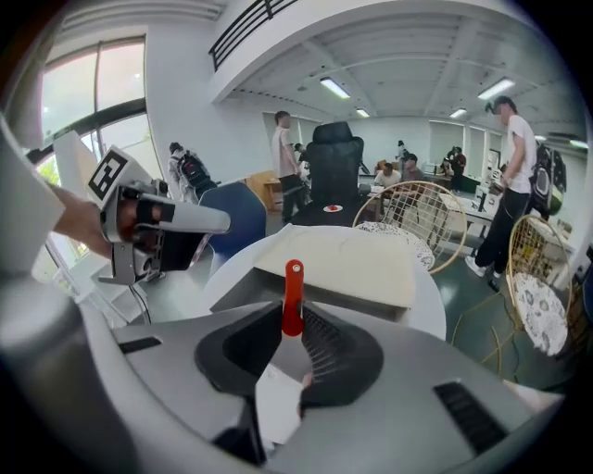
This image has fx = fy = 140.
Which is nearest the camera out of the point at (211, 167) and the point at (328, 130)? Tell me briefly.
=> The point at (328, 130) is in front.
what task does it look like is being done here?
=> It looks like a small red item is being picked up or moved with the gripper over a round table.
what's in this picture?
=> A wide fisheye shot from a gripper shows a small red object at its jaws, a white round table, a few chairs including gold wire ones, and several people in a bright room with desks.
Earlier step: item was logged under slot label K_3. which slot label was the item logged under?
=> It was logged under slot label K_3.
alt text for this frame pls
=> Fisheye view of a gripper holding a red-tipped object over a round white table in a busy room.
